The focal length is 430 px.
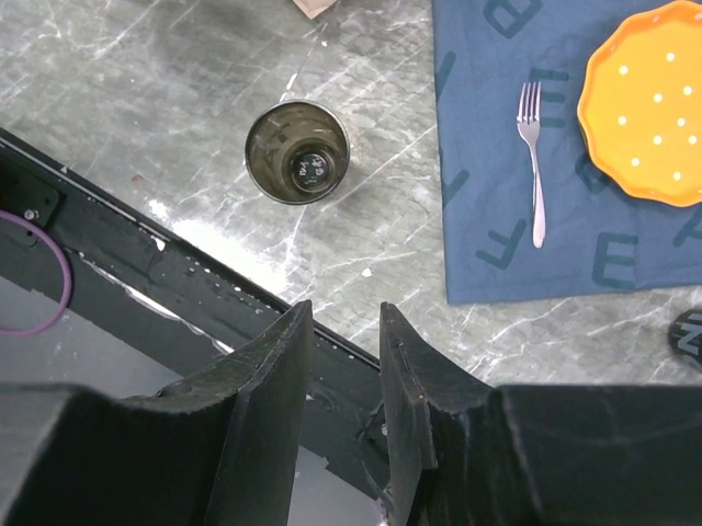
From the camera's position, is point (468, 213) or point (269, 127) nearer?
point (269, 127)

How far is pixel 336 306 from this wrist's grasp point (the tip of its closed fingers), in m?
0.315

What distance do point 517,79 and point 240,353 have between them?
1.440ft

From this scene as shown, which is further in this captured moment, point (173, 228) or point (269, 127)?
point (173, 228)

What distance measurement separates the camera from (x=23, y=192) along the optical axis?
1.499 feet

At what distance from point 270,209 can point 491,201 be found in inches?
9.12

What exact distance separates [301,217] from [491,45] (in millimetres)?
264

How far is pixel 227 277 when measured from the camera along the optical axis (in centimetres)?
46.5

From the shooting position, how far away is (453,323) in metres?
0.459

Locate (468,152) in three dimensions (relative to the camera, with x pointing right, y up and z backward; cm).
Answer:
(11.2, 11.0, -44.0)

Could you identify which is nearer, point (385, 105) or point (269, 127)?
point (269, 127)

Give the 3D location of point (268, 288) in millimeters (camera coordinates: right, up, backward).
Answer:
(-98, -30, -464)

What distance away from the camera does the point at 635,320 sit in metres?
0.453

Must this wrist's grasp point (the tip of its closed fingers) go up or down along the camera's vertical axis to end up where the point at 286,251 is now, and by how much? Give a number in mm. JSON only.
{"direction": "up", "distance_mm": 28}

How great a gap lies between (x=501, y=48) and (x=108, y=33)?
416 mm

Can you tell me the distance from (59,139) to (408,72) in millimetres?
384

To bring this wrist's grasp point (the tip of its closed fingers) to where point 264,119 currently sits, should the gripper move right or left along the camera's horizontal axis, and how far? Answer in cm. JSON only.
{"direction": "left", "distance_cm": 7.5}

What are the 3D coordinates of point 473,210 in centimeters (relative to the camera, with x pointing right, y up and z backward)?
(11.7, 5.1, -44.1)

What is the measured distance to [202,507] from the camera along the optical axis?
0.202ft

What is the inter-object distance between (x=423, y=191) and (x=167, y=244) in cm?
28.1

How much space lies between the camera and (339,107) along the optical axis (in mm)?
452

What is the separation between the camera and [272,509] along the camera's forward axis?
0.093 metres

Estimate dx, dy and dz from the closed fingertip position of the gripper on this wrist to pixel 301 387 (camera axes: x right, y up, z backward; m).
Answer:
(-0.012, -0.020, 0.017)

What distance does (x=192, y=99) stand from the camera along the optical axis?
457mm

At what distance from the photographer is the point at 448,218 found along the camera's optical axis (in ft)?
1.449
